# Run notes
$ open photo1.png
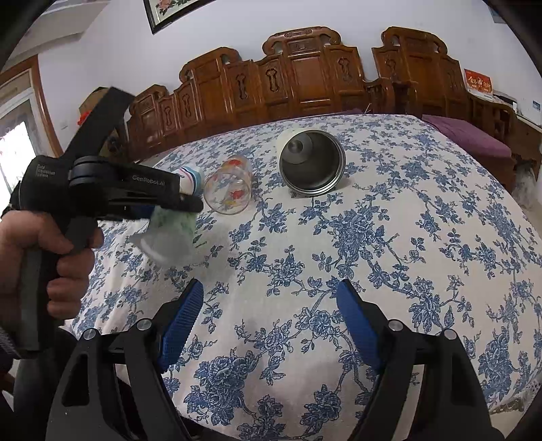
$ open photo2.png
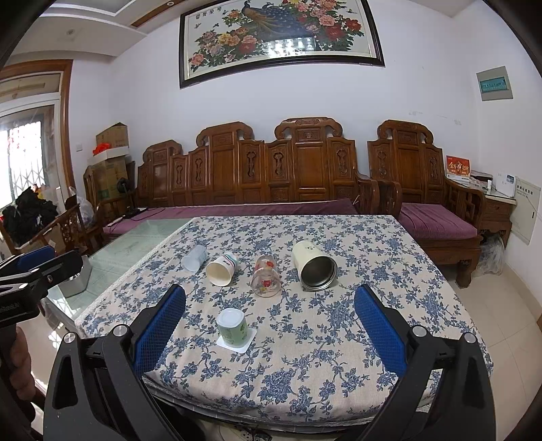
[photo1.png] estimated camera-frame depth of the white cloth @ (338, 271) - 7.2 inches
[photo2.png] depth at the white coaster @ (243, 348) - 13.1 inches
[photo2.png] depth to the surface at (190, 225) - 37.4 inches
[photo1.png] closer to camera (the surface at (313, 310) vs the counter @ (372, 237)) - the surface at (313, 310)
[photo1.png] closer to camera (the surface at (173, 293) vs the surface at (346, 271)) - the surface at (346, 271)
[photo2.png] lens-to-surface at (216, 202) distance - 68.2 inches
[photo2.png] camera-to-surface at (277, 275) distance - 18.7 inches
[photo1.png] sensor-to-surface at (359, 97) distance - 41.0 inches
